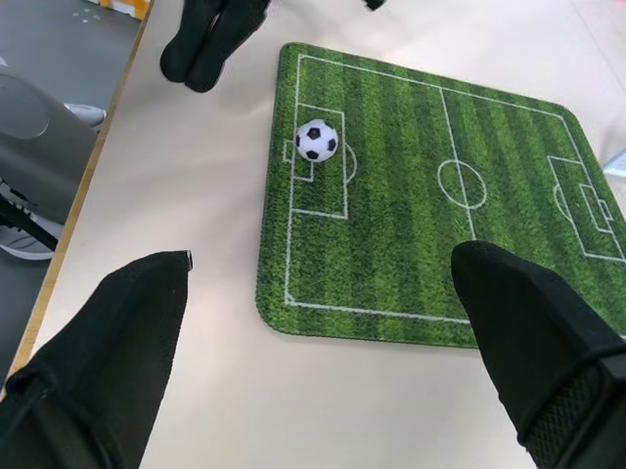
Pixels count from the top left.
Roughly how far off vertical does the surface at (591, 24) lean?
90°
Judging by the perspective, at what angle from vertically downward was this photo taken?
32°
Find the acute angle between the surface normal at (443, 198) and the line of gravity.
0°
